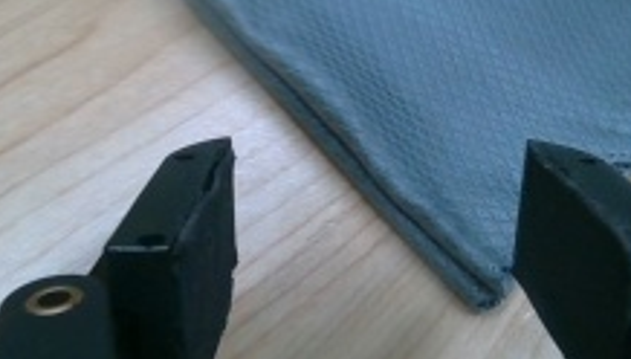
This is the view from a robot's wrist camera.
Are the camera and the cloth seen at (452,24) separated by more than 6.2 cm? Yes
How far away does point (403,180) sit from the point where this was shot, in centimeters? Its depth is about 13.2 cm.
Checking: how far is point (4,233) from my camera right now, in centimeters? Point (4,233) sits about 12.1 cm away.
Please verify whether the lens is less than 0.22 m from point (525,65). Yes
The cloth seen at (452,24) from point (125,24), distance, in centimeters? Close to 7.9 cm.
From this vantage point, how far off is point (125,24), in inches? It's roughly 5.8 in from the lens.
